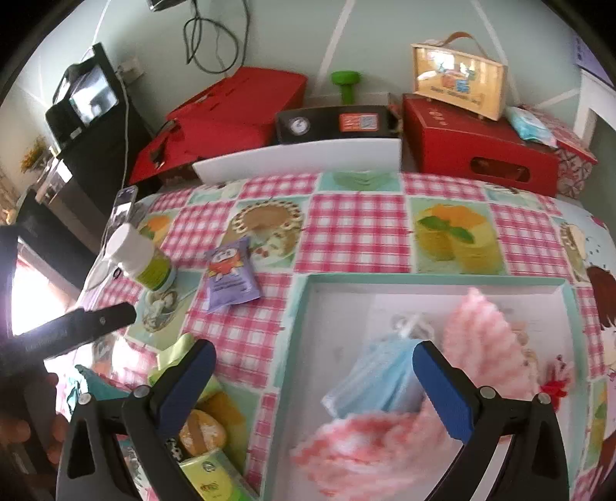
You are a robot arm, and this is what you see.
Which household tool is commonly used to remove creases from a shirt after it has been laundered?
A clothes iron

Need depth of point 118,234 from the camera. I need it in m. Reply in plain English.
The range from the camera to point 118,234 is 0.217 m.

Is the tray seen at 296,328 at less than 0.3 m from the camera?
yes

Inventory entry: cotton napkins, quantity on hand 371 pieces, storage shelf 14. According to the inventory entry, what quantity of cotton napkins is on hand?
There are 371 pieces of cotton napkins on hand.

depth from camera for point 165,290
I need it in m. Reply in plain English.
From the lens, point 165,290 is about 0.282 m away.

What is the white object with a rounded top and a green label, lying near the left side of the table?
A bottle

Camera distance of the pink cloth seen at 477,328? I need it in m. Reply in plain English.
The pink cloth seen at 477,328 sits 0.164 m from the camera.

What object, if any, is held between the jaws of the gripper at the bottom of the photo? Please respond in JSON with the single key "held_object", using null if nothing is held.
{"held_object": null}

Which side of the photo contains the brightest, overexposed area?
The left side

